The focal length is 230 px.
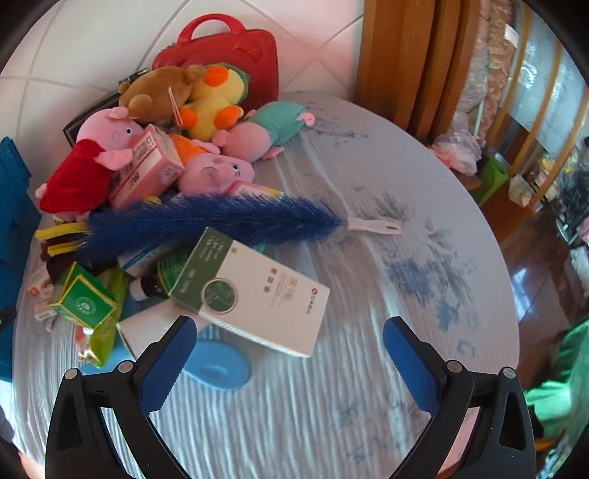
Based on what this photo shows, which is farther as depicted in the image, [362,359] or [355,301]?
[355,301]

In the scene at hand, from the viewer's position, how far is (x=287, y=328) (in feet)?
0.645

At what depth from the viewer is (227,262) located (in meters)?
0.197

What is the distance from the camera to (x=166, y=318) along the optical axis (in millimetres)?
188

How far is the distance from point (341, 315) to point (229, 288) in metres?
0.129

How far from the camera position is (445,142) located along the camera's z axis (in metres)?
0.659

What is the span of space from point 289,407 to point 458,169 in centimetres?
96.1

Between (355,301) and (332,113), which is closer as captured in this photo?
(355,301)

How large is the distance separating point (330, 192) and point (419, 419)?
33.6 centimetres

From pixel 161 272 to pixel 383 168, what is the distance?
1.306 feet

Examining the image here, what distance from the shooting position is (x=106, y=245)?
18.9 centimetres

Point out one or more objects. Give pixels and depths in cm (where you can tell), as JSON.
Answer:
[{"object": "red case", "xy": [228, 48]}, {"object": "brown bear", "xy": [158, 92], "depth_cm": 22.8}, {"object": "red dress", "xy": [92, 162]}, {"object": "pink carton", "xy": [147, 165], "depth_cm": 22.4}, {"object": "yellow duck", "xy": [213, 107], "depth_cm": 31.2}, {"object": "round bench", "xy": [368, 386], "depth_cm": 19.9}]

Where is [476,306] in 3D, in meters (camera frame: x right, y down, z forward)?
(0.264, 0.078, 0.236)

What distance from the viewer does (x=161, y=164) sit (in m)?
0.225

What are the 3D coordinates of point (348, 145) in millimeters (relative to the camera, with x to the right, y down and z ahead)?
(118, -215, 418)

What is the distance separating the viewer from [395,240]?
295 millimetres

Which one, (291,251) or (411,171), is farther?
(411,171)

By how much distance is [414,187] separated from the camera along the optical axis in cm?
35.6
